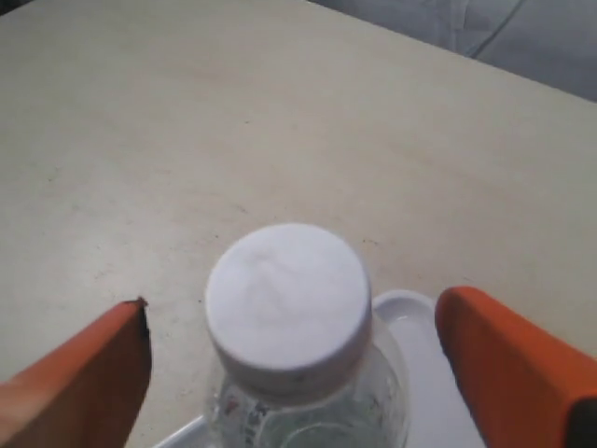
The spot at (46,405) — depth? About 2.9 inches.
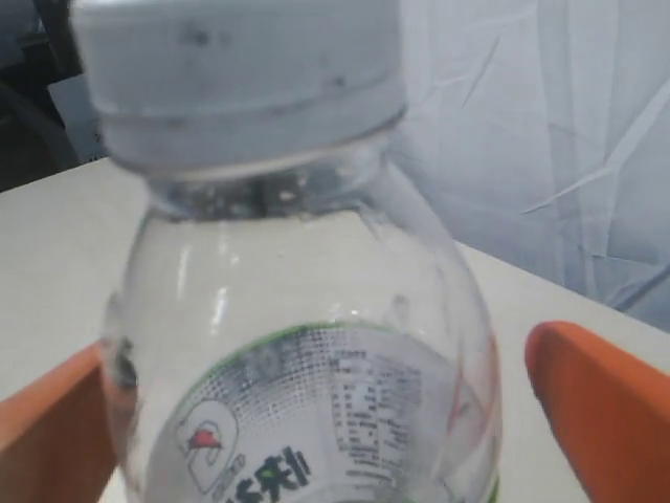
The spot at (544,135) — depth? About 15.9 inches.
